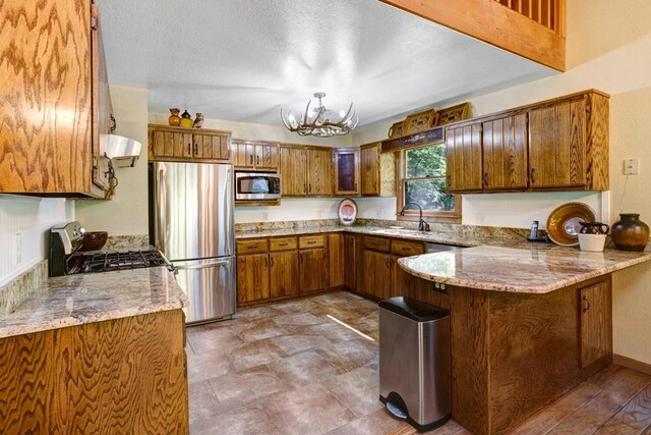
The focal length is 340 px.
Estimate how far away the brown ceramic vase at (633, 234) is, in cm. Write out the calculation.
Edges: (610, 232), (650, 232)
Actual size ~ 29.6 cm
Size in pixels = 650 - 610 = 40 px
Depth = focal length * actual size / size in pixels = 340 * 29.6 / 40 = 251.6 cm
